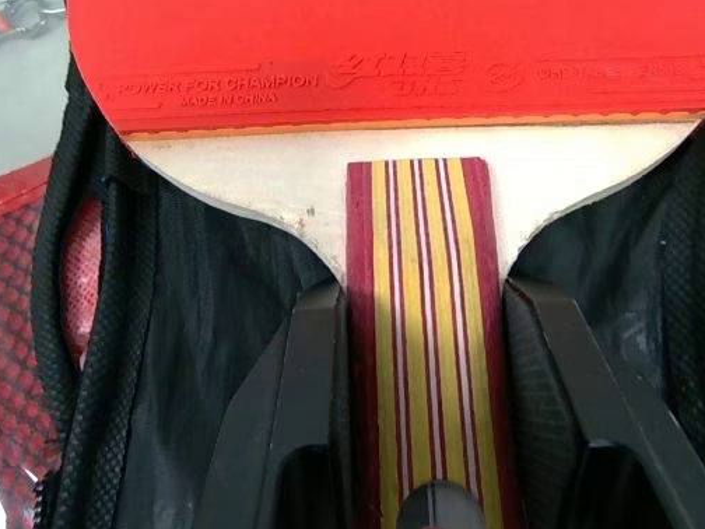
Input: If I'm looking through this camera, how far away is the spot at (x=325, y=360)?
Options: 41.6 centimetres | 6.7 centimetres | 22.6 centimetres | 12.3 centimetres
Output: 6.7 centimetres
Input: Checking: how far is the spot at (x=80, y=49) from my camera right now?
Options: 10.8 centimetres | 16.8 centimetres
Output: 10.8 centimetres
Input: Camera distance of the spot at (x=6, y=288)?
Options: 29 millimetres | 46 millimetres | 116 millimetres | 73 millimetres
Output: 116 millimetres
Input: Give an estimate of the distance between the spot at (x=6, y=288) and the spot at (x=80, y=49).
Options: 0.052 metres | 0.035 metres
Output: 0.052 metres
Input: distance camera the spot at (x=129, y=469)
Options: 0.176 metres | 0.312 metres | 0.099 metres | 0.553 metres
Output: 0.099 metres
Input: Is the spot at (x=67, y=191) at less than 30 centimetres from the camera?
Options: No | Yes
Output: Yes
